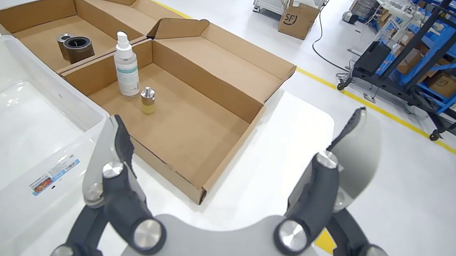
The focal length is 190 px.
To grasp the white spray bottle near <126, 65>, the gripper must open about 3.9 cm.
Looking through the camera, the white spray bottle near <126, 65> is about 35.8 cm away.
